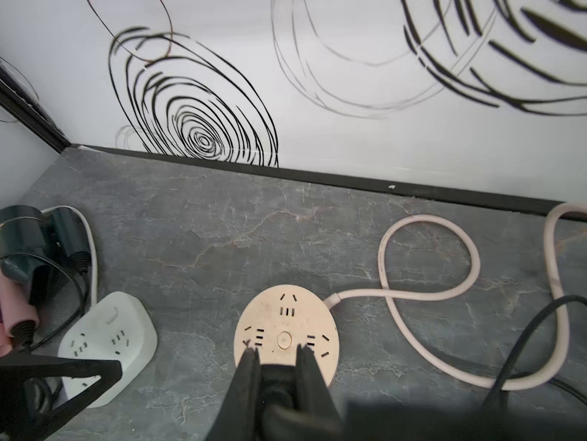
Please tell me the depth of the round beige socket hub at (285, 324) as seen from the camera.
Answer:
25.8 cm
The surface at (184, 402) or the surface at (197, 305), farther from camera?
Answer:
the surface at (197, 305)
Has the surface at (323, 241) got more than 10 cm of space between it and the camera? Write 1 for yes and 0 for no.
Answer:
1
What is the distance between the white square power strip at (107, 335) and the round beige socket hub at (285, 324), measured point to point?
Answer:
21.4 cm
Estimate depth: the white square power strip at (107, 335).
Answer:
27.8 cm
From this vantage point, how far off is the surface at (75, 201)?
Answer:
44.6 cm
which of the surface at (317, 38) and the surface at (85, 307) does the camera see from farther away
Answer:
the surface at (85, 307)
